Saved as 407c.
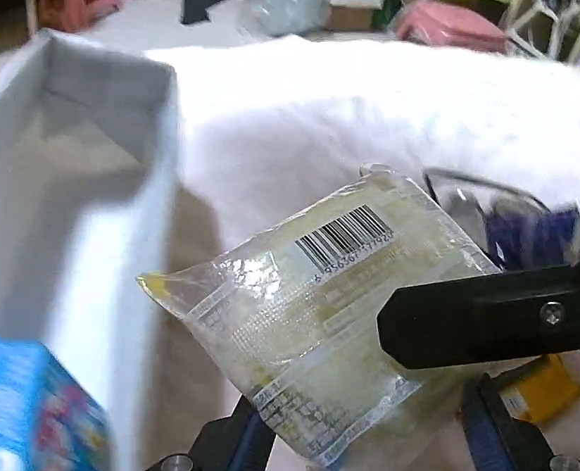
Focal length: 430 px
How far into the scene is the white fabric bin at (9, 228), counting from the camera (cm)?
That's 27.9 cm.
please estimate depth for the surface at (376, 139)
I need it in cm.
The surface at (376, 139) sits about 42.2 cm away.
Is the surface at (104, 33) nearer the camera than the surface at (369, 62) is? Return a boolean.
False
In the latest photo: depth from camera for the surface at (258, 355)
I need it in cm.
The camera is 10.5 cm from the surface at (258, 355).
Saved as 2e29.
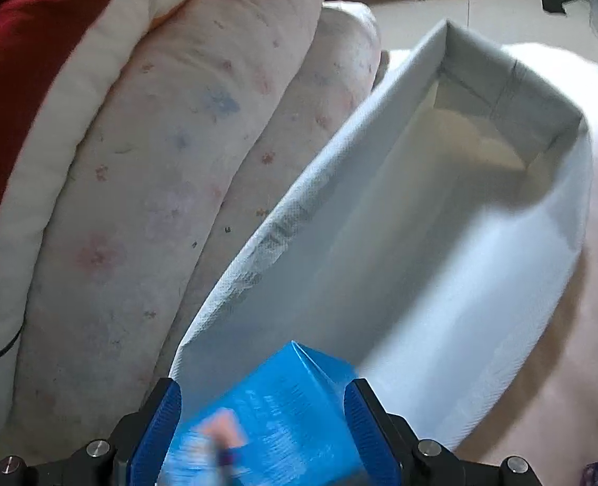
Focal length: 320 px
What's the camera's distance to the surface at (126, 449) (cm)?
I'd estimate 6.1 cm.
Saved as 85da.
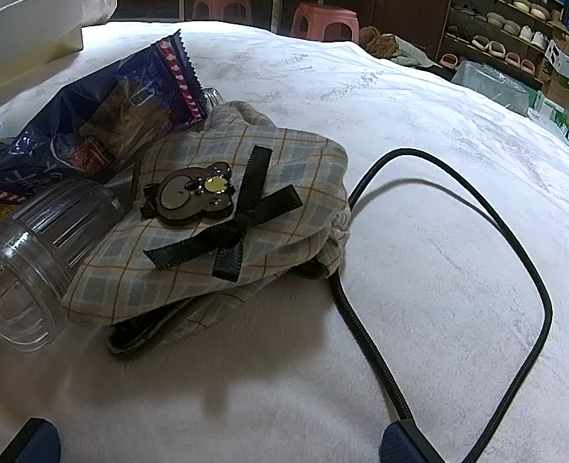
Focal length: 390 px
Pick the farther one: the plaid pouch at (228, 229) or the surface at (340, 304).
The surface at (340, 304), it's more distant.
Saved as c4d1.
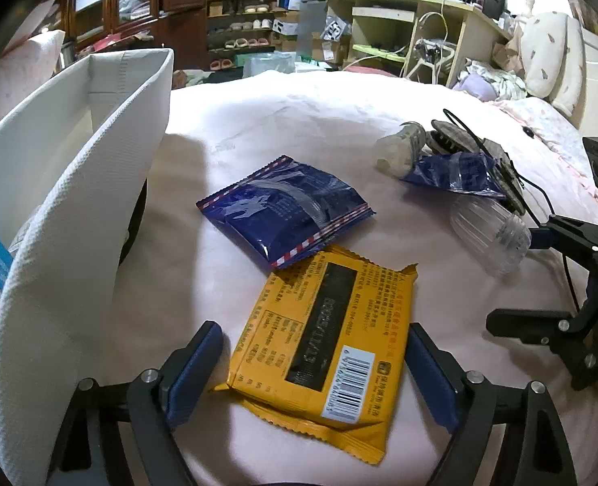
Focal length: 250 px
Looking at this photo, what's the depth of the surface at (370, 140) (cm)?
Roughly 23.8 cm from the viewpoint.
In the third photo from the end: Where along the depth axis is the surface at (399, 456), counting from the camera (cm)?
Roughly 6.6 cm.
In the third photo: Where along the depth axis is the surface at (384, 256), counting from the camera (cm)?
17.2 cm, roughly.
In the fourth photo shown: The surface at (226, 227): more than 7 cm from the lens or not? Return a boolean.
True
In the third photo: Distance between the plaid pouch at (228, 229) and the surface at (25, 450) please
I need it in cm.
8.4 cm
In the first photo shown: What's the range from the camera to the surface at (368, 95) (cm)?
I'd estimate 48.9 cm.
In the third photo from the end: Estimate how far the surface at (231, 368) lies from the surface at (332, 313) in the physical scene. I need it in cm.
The distance is about 7.8 cm.
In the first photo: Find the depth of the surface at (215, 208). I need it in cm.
33.7 cm or so.
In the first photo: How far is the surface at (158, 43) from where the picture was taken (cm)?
The depth is 150.8 cm.
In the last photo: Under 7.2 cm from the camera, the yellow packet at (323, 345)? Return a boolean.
False
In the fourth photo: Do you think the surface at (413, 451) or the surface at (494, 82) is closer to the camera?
Going with the surface at (413, 451).
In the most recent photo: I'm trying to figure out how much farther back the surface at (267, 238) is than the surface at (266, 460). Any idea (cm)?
Looks like 5.2 cm.
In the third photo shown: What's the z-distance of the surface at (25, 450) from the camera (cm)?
Around 6.9 cm.
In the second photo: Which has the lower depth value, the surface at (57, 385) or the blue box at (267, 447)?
The blue box at (267, 447) is in front.
